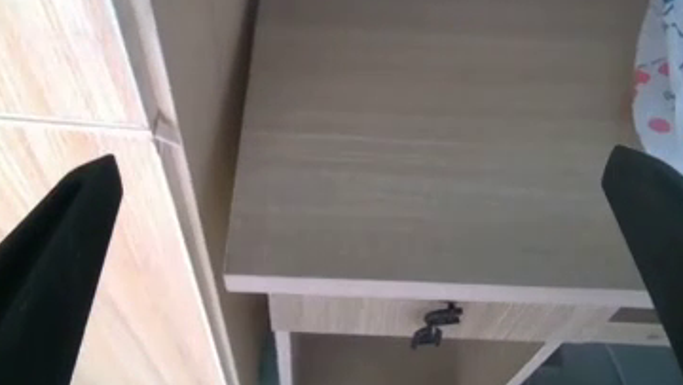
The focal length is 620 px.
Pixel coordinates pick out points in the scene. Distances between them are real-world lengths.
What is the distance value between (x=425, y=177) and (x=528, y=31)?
20.3 cm

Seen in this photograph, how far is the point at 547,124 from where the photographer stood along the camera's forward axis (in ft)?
1.758

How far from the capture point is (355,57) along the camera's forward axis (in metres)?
0.563

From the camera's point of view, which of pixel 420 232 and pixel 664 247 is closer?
pixel 664 247

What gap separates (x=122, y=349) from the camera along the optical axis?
2.285ft

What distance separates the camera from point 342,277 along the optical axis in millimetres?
443

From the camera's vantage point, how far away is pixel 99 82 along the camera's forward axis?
0.335 m

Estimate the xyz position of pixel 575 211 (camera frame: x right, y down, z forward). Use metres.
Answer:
(0.173, 0.015, 0.488)

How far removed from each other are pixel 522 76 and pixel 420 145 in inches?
4.91

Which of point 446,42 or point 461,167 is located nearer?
point 461,167

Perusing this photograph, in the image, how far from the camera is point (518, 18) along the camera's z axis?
24.00 inches

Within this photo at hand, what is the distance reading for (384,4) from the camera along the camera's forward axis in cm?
60.6

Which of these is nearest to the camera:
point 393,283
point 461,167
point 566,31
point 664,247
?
point 664,247

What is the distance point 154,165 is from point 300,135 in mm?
146

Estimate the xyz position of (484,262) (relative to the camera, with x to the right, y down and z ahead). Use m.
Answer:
(0.099, 0.050, 0.458)

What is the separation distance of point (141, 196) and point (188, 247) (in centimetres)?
7.6

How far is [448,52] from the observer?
1.889ft

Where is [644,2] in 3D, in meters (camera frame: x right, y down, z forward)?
(0.289, -0.183, 0.634)

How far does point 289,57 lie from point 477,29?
0.178 metres

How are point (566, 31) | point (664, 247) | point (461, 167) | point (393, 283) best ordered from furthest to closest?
point (566, 31) > point (461, 167) > point (393, 283) > point (664, 247)

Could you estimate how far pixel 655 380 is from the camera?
1.138 metres

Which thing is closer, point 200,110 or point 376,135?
point 200,110

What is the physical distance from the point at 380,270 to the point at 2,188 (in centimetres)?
27.2
